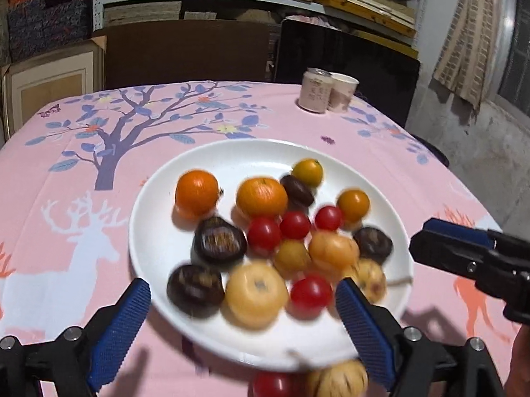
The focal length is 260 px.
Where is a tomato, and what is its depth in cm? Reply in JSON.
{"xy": [295, 225], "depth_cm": 21.6}
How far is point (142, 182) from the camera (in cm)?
28.2
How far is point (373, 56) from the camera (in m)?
1.132
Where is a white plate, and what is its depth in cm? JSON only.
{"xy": [291, 344], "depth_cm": 16.4}
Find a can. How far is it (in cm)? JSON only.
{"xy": [316, 86], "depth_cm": 46.8}
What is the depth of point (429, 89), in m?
1.222
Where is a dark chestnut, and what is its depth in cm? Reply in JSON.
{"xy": [196, 291], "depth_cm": 15.9}
